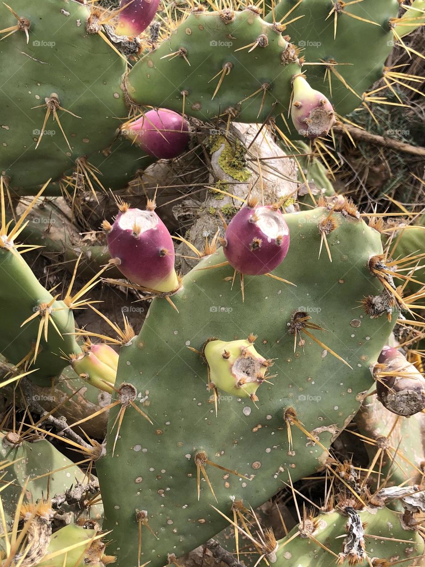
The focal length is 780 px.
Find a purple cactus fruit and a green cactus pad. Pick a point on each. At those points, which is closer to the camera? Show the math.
Purple cactus fruit: at (143, 249), depth ≈ 50.6 cm
Green cactus pad: at (210, 62), depth ≈ 62.0 cm
Compare the depths: 50.6 < 62.0
Answer: purple cactus fruit
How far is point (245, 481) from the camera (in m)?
0.580
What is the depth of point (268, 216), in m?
0.510
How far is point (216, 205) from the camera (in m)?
0.717
